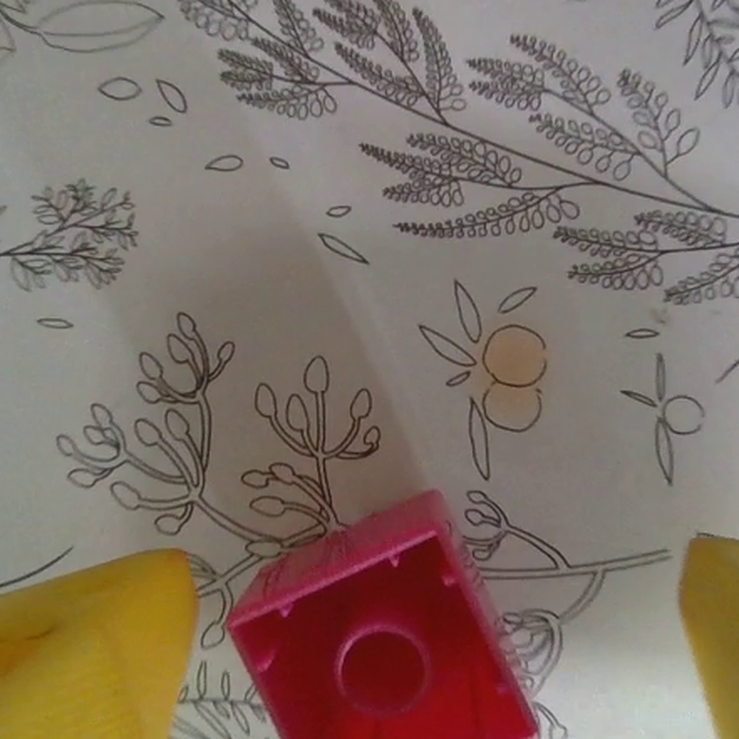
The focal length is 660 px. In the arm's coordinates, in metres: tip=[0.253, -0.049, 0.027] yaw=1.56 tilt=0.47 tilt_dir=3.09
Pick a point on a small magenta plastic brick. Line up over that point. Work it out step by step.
Small magenta plastic brick: at (364, 637)
Spot straight below the gripper: (437, 576)
Gap right in the image: about -0.010 m
Gap up in the image: about -0.007 m
Image right, in the arm's axes = (cos(yaw), sin(yaw)) = (cos(1.56), sin(1.56)) = (0.011, 1.000)
Image up, in the arm's axes = (-sin(yaw), cos(yaw)) = (-1.000, 0.011)
Move = gap right * image right + gap up * image up = -0.010 * (0.011, 1.000) + (-0.007) * (-1.000, 0.011) = (0.007, -0.010) m
Goal = tip + move = (0.253, -0.049) + (0.007, -0.010) = (0.260, -0.059) m
Length of the move = sqrt(0.007^2 + (-0.010)^2) = 0.012 m
Lined up before the move (within 0.02 m)? 0.012 < 0.02, so yes
